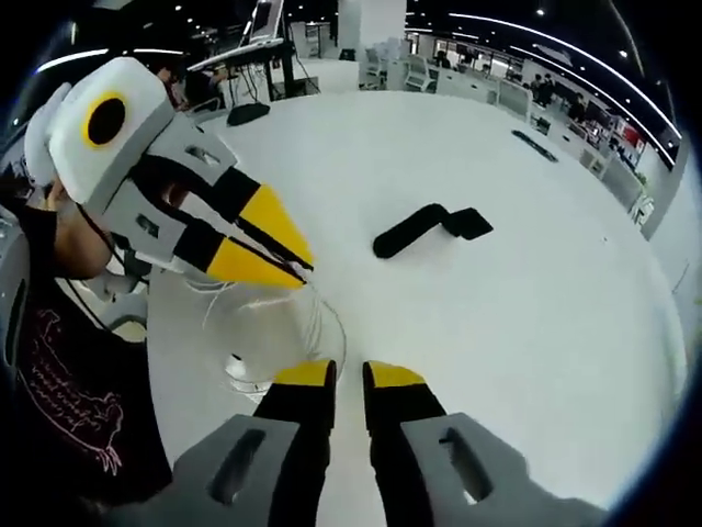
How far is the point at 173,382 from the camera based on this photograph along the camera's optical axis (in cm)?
10.8

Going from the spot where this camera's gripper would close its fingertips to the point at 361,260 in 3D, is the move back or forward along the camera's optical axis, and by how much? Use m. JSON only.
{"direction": "forward", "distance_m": 0.048}

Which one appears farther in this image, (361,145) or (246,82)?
(246,82)

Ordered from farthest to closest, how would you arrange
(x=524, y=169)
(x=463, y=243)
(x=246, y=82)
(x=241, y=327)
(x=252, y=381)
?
(x=246, y=82)
(x=524, y=169)
(x=463, y=243)
(x=241, y=327)
(x=252, y=381)

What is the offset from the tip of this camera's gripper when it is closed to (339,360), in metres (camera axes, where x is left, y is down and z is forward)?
(0.017, 0.003, 0.003)

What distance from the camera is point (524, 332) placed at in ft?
0.46

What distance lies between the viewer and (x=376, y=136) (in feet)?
1.05

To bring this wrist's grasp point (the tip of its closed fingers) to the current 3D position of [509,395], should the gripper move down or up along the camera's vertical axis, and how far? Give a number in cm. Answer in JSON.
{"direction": "down", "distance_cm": 3.7}

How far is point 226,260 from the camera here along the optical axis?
10.6cm

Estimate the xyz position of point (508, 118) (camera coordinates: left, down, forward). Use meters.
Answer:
(-0.642, -0.581, 0.632)

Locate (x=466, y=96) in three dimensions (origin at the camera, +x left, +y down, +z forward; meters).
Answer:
(-1.320, -1.861, 1.854)

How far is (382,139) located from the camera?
31.4cm

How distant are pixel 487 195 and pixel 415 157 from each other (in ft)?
0.36

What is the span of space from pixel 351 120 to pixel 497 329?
39.5 cm

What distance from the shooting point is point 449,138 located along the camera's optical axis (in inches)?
13.67

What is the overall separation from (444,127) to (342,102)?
24.1 centimetres

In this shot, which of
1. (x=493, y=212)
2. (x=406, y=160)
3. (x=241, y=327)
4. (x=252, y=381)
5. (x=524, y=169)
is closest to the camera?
(x=252, y=381)

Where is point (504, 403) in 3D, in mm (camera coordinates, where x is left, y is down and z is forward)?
(-105, 95, 109)

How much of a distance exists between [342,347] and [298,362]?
2.8 centimetres

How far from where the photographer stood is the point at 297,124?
0.35 m

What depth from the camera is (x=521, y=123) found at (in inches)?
24.93

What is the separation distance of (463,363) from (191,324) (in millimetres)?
190

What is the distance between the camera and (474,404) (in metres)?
0.11

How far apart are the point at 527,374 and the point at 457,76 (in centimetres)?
303.9

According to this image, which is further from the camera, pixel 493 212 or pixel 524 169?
pixel 524 169

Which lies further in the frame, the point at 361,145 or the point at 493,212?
the point at 361,145

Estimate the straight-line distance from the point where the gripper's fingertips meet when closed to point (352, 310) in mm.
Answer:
35
